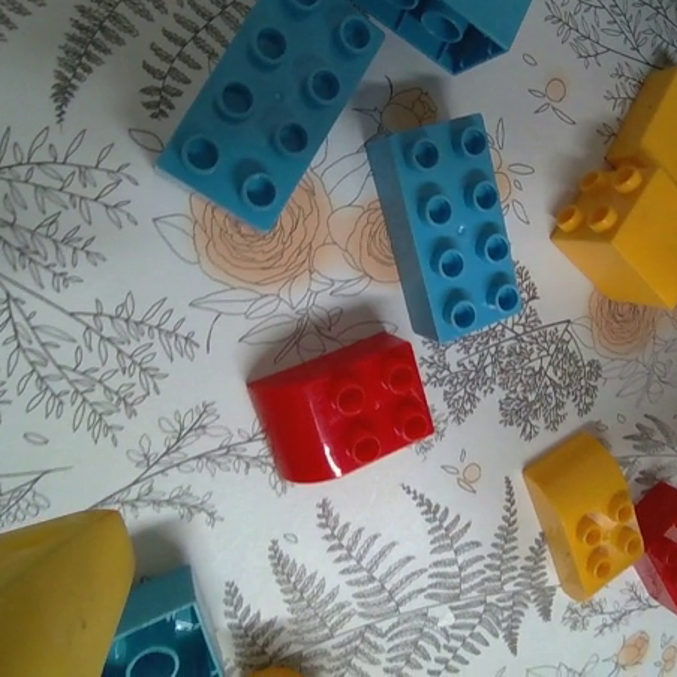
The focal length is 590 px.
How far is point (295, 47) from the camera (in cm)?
14.8
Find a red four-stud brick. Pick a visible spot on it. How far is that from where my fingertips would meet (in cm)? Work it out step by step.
Where the fingertips would meet: at (419, 532), depth ~ 9.4 cm
Red four-stud brick: at (340, 409), depth ~ 16.3 cm
Ahead = object depth - fingertip depth = 16.3 - 9.4 = 6.9 cm
Right of the fingertips ~ -2.1 cm
Down from the fingertips ~ -0.9 cm
Straight-line distance = sqrt(ahead**2 + right**2 + down**2) = sqrt(6.9**2 + (-2.1)**2 + (-0.9)**2) = 7.3 cm
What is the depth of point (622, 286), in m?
0.210
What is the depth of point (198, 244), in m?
0.163
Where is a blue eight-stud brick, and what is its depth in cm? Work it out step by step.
Location: (447, 228)
Edges: (422, 126), (474, 332)
Size in the image = sqrt((474 - 422)**2 + (332 - 126)**2) = 212 px
Physical size ~ 6.2 cm
Depth = focal length * physical size / size in the image = 590 * 6.2 / 212 = 17.3 cm
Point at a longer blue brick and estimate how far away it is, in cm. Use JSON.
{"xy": [271, 92], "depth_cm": 14.7}
